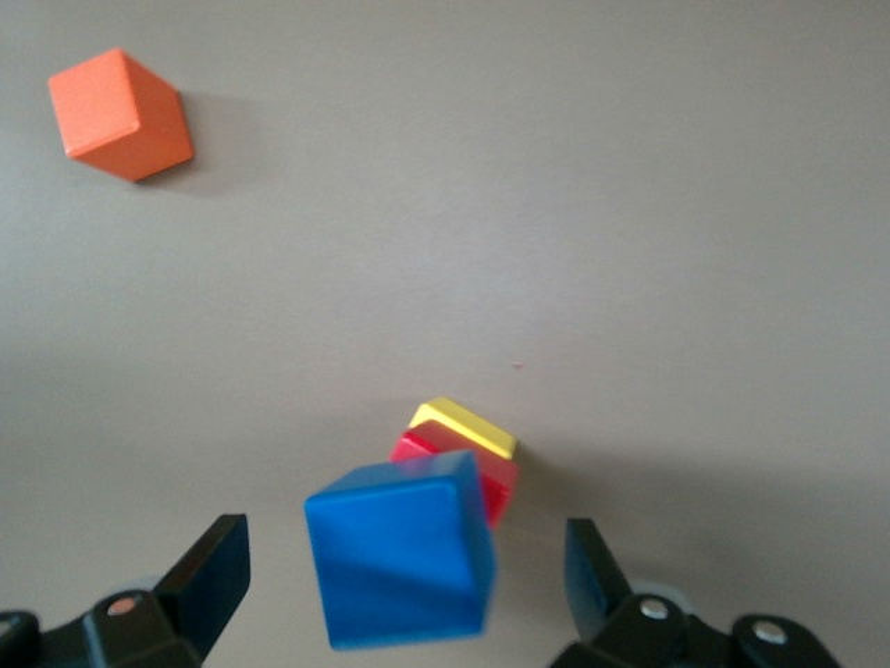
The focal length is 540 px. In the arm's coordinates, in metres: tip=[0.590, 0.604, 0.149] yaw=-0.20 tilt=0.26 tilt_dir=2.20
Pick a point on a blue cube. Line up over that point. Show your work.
Blue cube: at (401, 565)
Spot straight below the gripper: (413, 532)
Offset right in the picture ≈ -0.004 m
Offset up in the picture ≈ -0.011 m
Picture right, in the arm's axes = (cos(yaw), sin(yaw)) = (cos(-0.20), sin(-0.20)) = (0.980, -0.199)
Picture up, in the arm's axes = (-sin(yaw), cos(yaw)) = (0.199, 0.980)
Move = offset right × picture right + offset up × picture up = -0.004 × (0.980, -0.199) + (-0.011) × (0.199, 0.980) = (-0.006, -0.010) m
Goal = tip + move = (0.590, 0.604) + (-0.006, -0.010) = (0.584, 0.594) m
Distance to move = √((-0.006)² + (-0.010)²) = 0.012 m
Lined up before the move (within 0.02 m)? 0.012 < 0.02, so yes
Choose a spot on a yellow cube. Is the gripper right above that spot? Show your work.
Yellow cube: at (466, 425)
Spot straight below the gripper: (413, 532)
Offset right in the picture ≈ -0.002 m
Offset up in the picture ≈ 0.020 m
Picture right, in the arm's axes = (cos(yaw), sin(yaw)) = (cos(-0.20), sin(-0.20)) = (0.980, -0.199)
Picture up, in the arm's axes = (-sin(yaw), cos(yaw)) = (0.199, 0.980)
Move = offset right × picture right + offset up × picture up = -0.002 × (0.980, -0.199) + 0.020 × (0.199, 0.980) = (0.002, 0.020) m
Goal = tip + move = (0.590, 0.604) + (0.002, 0.020) = (0.592, 0.624) m
Distance to move = √(0.002² + 0.020²) = 0.02010 m
Lined up (within 0.02 m)? 0.02010 ≥ 0.02, so no
